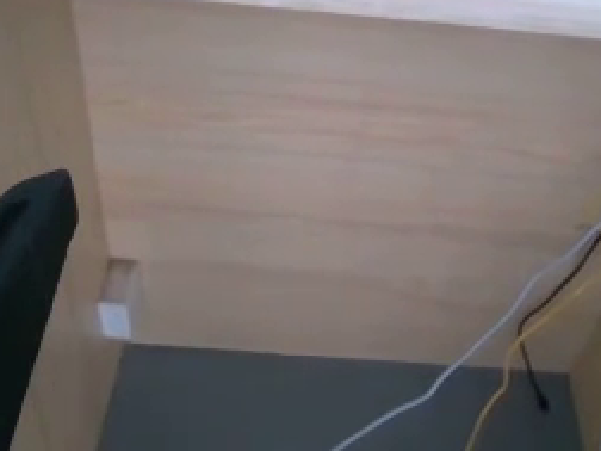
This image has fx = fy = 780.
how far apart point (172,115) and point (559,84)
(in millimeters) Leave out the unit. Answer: 452
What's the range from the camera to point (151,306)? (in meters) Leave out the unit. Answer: 1.226
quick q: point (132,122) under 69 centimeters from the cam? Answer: no
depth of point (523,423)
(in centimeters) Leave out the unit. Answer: 123.7
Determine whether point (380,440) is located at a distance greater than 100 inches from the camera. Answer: no
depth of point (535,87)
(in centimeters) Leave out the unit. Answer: 90.6
